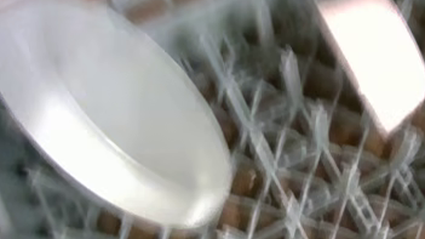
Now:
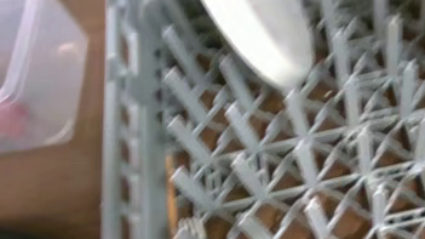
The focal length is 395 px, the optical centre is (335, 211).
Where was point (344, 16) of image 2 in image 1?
[245, 80]
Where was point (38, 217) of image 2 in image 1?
out of view
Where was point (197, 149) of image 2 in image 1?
out of view
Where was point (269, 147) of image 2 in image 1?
out of view
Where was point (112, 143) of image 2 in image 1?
out of view
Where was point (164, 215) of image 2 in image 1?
out of view
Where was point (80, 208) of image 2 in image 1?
out of view
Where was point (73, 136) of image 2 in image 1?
out of view
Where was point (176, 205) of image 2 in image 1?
out of view
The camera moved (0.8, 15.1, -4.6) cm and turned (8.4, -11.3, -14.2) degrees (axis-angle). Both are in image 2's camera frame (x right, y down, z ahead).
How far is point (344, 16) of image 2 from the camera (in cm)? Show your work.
Match in image 1: (245, 80)
Lens distortion: small
Corrected for the turn = (245, 80) rotated by (-8.4, 11.3, 14.2) degrees = (351, 135)
Disparity in y = 135 − 16 = 119 px
Pixels from centre = 135 − 211 = -76 px
Depth = (focal length × move down − pixels from centre × move ahead) ÷ disparity = (395 × 15.1 − (-76) × (-4.6)) ÷ 119 = (5964.5 − 349.6) ÷ 119 = 5614.9 ÷ 119 = 47.2 cm
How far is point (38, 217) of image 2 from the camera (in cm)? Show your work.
Match in image 1: out of view, so can't triangulate
Estimated depth ≈ 43.7 cm
